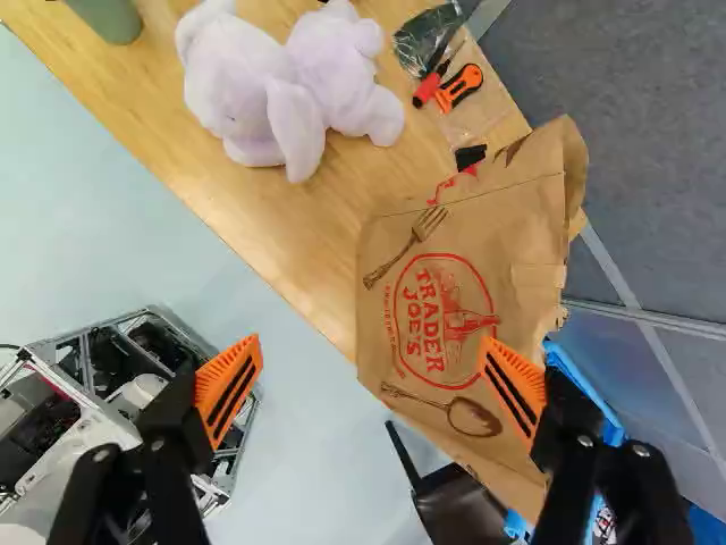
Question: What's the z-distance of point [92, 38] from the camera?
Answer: 37.4 cm

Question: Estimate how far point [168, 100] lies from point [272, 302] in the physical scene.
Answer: 83.1 cm

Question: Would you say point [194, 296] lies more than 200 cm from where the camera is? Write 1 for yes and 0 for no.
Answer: 0

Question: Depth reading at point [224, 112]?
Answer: 30.0 cm

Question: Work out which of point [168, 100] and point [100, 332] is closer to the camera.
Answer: Point [168, 100]

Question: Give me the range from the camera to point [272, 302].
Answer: 114.8 cm

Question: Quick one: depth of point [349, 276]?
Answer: 50.6 cm

